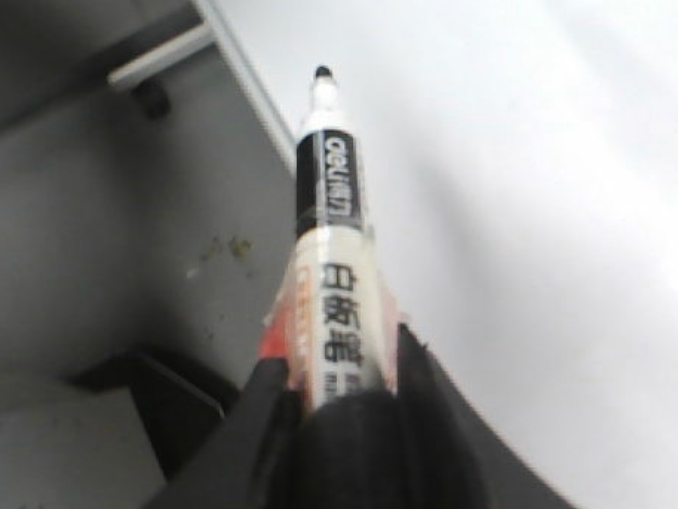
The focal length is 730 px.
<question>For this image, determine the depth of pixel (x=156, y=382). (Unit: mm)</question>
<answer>Depth: 952 millimeters.</answer>
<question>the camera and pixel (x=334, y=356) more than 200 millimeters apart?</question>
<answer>no</answer>
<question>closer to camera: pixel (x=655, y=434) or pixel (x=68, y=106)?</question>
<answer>Going with pixel (x=655, y=434).</answer>
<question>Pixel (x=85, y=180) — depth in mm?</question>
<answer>Its depth is about 1206 millimeters.</answer>
